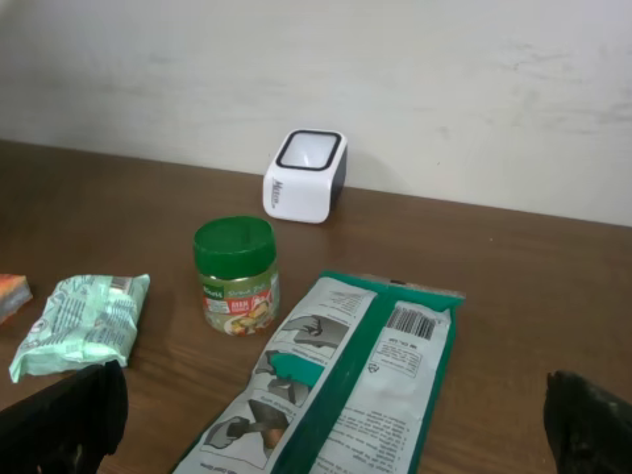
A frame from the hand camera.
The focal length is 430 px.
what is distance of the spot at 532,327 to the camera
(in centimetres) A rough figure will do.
around 37 cm
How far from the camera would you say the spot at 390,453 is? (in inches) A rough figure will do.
around 10 in
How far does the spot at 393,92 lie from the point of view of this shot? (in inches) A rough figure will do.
around 23 in
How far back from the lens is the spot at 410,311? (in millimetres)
around 364 mm
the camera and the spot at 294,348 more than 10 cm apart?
yes
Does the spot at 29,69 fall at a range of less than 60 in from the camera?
yes
